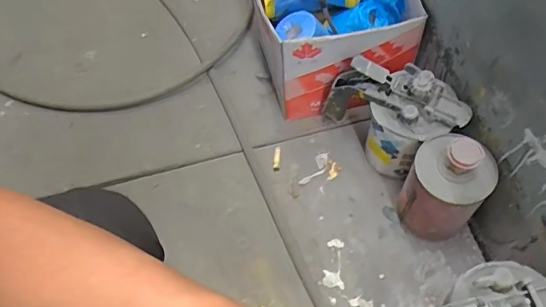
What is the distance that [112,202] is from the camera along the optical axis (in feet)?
1.316

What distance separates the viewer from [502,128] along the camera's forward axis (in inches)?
22.74

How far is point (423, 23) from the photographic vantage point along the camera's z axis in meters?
0.669

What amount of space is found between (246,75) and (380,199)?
0.326 meters

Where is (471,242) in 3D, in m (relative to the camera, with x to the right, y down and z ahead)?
(0.283, 0.126, 0.687)

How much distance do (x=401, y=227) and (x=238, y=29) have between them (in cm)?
45.2

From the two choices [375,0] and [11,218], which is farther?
[375,0]

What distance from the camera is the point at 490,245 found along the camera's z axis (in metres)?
0.673

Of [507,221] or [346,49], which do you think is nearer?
[507,221]

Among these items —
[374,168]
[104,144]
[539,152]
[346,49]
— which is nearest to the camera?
[539,152]

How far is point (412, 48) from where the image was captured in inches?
27.79

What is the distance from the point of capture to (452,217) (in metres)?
0.609

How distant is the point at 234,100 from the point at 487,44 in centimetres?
42.1

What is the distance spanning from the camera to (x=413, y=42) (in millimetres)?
697

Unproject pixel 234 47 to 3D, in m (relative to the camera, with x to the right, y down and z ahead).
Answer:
(-0.069, -0.191, 0.871)

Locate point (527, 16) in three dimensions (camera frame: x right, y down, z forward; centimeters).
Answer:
(26.3, -14.1, 49.7)

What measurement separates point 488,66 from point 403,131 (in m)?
0.130

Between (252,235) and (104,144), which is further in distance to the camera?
(104,144)

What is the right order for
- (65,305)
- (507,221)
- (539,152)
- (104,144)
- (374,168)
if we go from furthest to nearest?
1. (104,144)
2. (374,168)
3. (507,221)
4. (539,152)
5. (65,305)

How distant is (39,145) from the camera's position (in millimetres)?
844

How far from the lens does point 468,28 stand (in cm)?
60.0

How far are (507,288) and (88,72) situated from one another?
743mm

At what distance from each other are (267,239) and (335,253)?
10.0 cm
